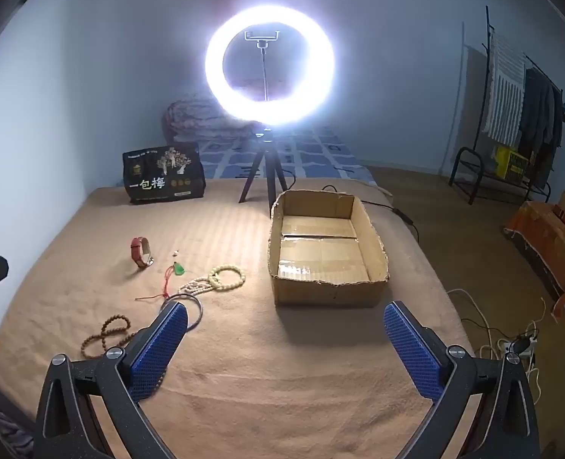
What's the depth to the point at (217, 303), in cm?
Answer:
33.5 cm
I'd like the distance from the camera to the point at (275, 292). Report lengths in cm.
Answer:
31.1 cm
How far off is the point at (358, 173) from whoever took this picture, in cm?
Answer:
80.8 cm
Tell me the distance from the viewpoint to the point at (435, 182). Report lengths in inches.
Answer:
64.2 in
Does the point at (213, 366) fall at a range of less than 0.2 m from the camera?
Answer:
no
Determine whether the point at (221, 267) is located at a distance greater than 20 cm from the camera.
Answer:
yes
